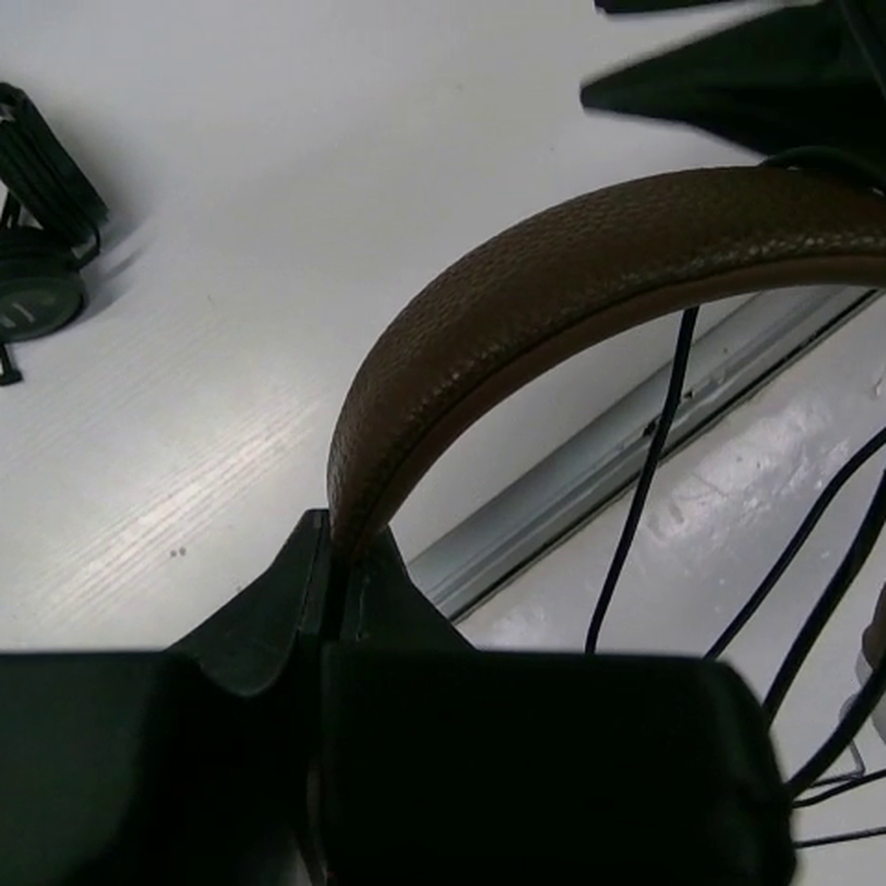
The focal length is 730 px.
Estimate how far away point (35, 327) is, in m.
0.385
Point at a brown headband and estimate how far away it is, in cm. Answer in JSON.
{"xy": [630, 253], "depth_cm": 9.1}
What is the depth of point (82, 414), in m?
0.404
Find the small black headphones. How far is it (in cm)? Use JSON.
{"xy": [6, 287], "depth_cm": 34.5}
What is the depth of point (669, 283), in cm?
8.9
